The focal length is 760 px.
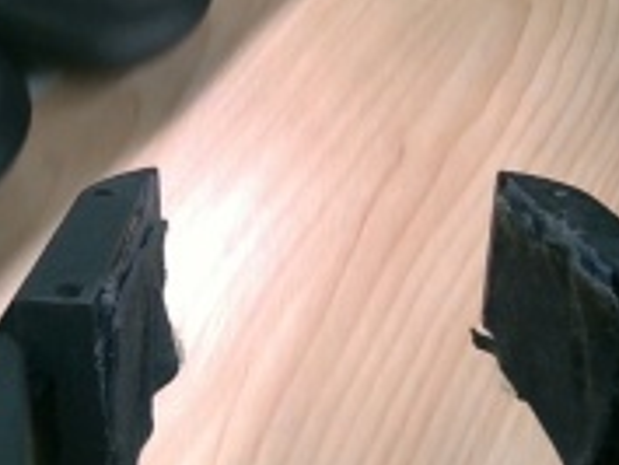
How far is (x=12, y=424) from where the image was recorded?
62 mm

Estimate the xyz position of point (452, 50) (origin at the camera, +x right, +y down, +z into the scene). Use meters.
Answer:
(0.062, -0.079, 0.335)

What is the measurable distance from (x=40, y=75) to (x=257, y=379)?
5.32 inches

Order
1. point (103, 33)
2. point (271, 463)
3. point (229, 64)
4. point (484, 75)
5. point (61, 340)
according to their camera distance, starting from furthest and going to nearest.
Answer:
point (484, 75)
point (229, 64)
point (103, 33)
point (271, 463)
point (61, 340)

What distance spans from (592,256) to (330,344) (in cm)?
16.2

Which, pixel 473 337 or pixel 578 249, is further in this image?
pixel 473 337

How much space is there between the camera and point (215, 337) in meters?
0.23

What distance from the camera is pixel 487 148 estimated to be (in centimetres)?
30.9

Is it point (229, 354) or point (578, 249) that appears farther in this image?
point (229, 354)

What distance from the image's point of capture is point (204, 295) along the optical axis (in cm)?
23.9

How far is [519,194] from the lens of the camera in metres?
0.10

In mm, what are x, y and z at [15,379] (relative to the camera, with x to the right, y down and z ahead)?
(-27, 13, 68)

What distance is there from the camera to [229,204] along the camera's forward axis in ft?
0.85

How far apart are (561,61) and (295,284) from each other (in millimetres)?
183

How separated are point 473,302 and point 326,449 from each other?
3.04 inches

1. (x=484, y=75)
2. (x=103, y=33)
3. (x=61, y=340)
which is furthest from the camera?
(x=484, y=75)

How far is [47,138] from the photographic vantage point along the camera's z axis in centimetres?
25.5

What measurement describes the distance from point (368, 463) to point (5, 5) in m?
0.18

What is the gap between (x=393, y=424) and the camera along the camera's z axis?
9.19 inches

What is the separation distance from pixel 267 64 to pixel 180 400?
0.471 feet

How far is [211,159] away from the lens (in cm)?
26.9

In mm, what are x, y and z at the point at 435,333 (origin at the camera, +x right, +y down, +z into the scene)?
(41, 33, 255)

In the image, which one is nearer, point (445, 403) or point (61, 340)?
point (61, 340)
